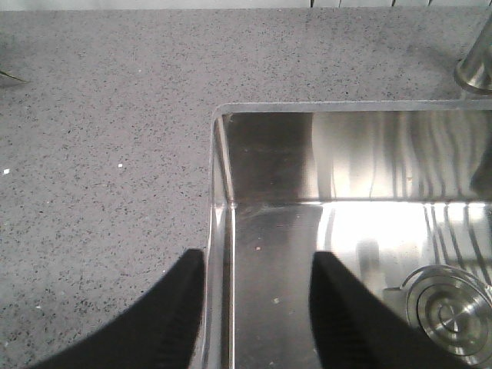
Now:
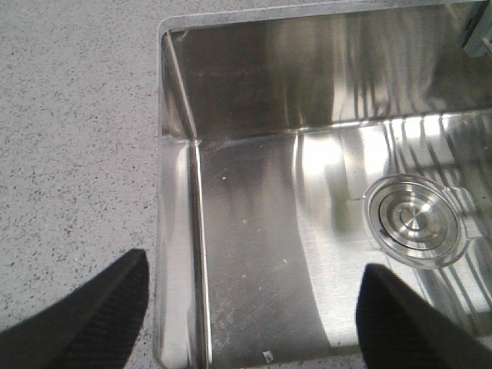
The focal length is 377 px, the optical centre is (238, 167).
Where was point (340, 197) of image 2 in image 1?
[377, 283]
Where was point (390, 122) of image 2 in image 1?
[431, 205]
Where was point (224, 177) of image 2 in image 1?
[257, 247]
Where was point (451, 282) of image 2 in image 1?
out of view
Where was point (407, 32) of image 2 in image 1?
[463, 130]
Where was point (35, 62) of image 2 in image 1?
[91, 141]
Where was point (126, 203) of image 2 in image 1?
hidden
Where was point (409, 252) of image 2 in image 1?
hidden
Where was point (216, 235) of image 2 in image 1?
[244, 311]
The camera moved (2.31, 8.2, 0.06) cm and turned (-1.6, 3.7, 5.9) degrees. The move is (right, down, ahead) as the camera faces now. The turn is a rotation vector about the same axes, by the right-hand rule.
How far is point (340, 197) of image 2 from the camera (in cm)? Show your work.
Match in image 1: (377, 283)
Lens distortion: small
With the camera's turn undone = (377, 283) rotated by (1.6, -3.7, -5.9) degrees = (359, 256)
Shift in y = 256 - 197 = 59 px
Pixels from centre = 256 - 167 = 89 px
Depth = (focal length * move down - pixels from centre * move ahead) / shift = (377 * 8.2 - 89 * 0.06) / 59 = (3091.4 - 5.34) / 59 = 3086.06 / 59 = 52.3 cm
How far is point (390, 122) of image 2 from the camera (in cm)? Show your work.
Match in image 1: (431, 205)
Lens distortion: small
With the camera's turn undone = (431, 205) rotated by (1.6, -3.7, -5.9) degrees = (403, 175)
Shift in y = 175 - 122 = 53 px
Pixels from centre = 175 - 167 = 8 px
Depth = (focal length * move down - pixels from centre * move ahead) / shift = (377 * 8.2 - 8 * 0.06) / 53 = (3091.4 - 0.48) / 53 = 3090.92 / 53 = 58.3 cm
